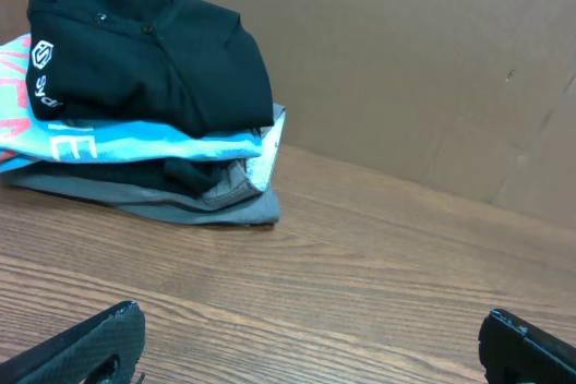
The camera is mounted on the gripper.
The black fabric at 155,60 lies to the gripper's left.
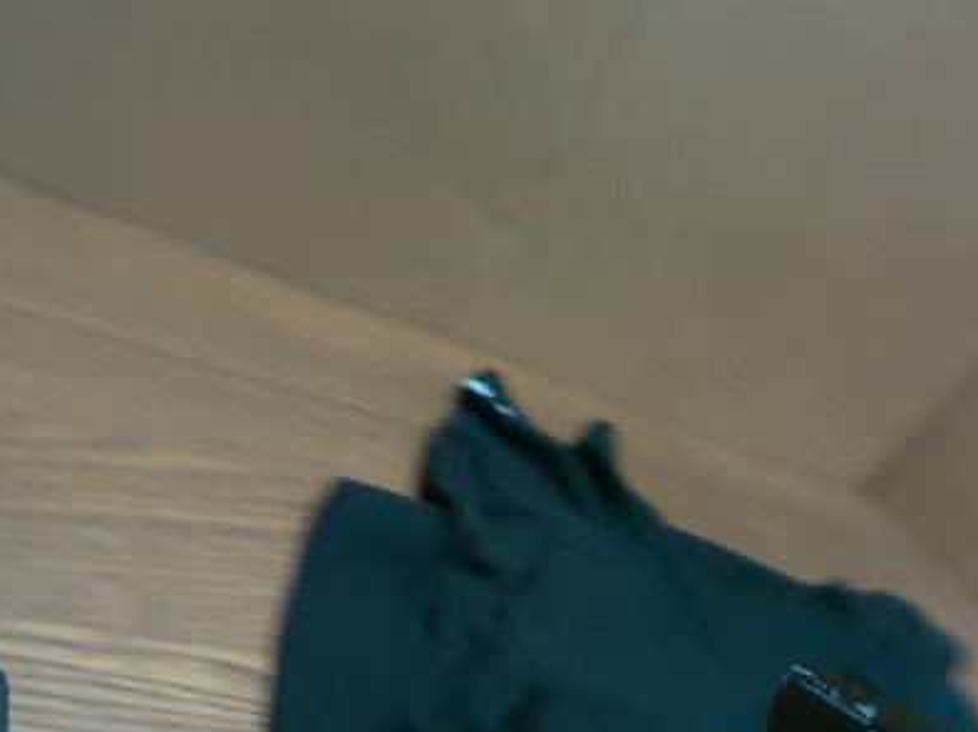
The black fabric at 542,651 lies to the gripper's right.
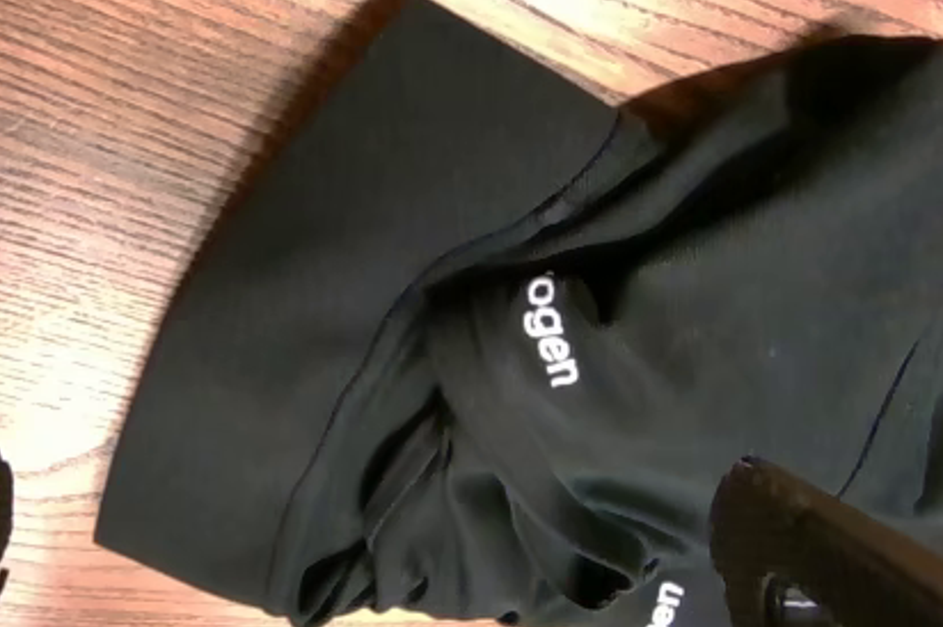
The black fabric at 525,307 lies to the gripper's right.
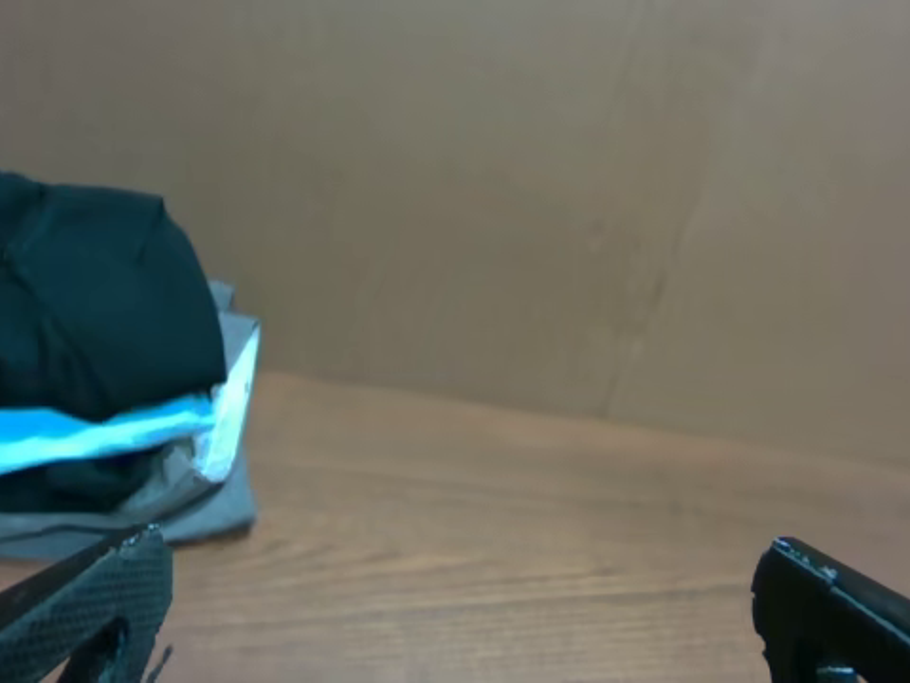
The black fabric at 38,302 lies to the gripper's left.
